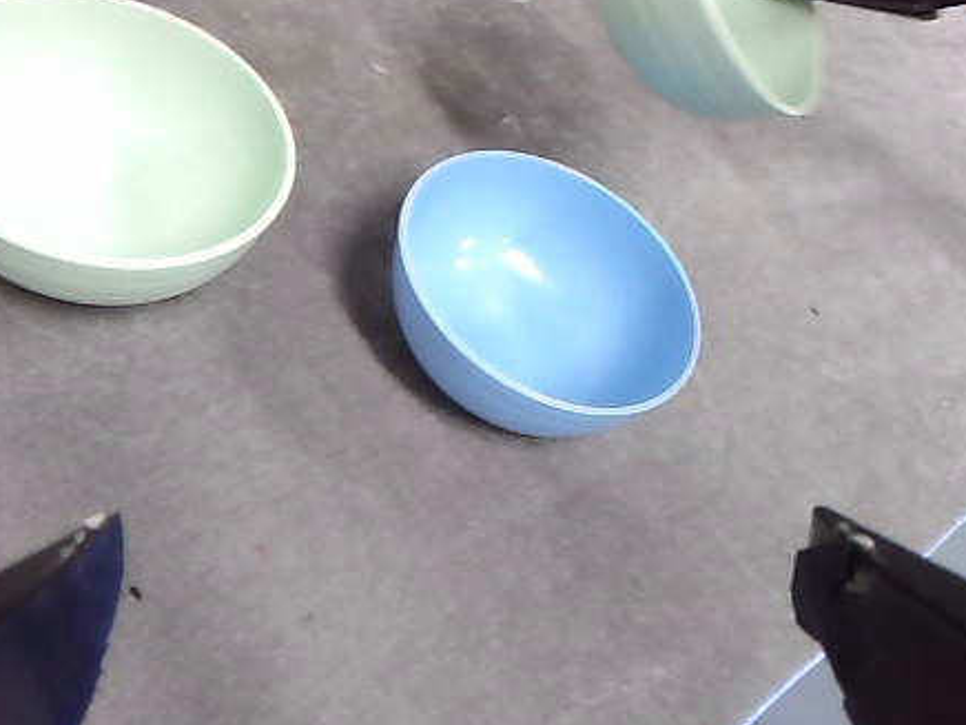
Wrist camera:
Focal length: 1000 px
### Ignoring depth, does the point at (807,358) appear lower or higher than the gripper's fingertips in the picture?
higher

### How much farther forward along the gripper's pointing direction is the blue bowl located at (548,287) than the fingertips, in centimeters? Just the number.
33.6

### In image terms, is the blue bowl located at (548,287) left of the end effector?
no

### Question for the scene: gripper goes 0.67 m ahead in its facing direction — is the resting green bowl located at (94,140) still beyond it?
no

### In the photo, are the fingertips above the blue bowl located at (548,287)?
no

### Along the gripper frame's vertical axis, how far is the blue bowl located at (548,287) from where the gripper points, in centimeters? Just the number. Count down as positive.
6.9

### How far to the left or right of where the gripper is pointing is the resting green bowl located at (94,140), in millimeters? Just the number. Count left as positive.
153

